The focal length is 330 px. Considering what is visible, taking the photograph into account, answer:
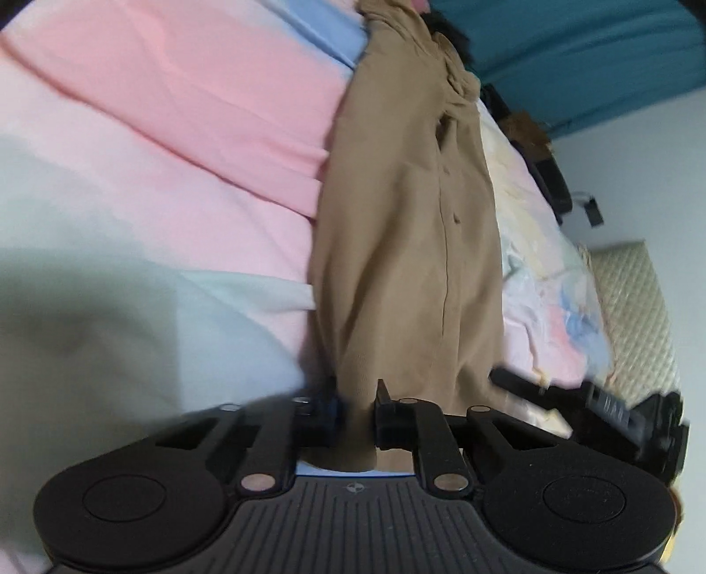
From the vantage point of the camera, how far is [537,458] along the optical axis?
62 millimetres

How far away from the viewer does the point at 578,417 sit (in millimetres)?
164

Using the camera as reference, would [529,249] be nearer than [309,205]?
No

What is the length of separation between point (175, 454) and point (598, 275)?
173.4 cm

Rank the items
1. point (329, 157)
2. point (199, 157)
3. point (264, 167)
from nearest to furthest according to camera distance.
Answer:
1. point (199, 157)
2. point (264, 167)
3. point (329, 157)

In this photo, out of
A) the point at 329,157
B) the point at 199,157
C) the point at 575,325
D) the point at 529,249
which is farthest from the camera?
the point at 575,325

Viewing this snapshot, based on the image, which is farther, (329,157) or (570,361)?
(570,361)

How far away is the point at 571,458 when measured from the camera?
0.195 feet

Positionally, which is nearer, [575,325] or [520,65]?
[575,325]

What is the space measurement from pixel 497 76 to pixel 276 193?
1.879 meters

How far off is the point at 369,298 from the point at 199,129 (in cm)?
11.3

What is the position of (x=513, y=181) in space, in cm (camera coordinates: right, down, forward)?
(35.5, -28.6, 64.9)

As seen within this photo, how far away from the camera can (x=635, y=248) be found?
1.177 meters

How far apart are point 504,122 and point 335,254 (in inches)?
72.52

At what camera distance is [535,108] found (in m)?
1.519

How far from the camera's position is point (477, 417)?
0.089 metres

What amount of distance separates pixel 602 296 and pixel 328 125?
5.193ft

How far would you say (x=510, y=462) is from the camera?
63mm

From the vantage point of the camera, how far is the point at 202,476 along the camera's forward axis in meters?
0.058

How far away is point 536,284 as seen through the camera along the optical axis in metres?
0.593

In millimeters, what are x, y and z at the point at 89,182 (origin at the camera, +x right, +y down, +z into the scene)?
(-95, -44, 81)

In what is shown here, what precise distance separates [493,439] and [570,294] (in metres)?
0.956

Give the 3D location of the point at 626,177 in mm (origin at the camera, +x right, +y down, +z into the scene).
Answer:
(1563, -753, 1312)
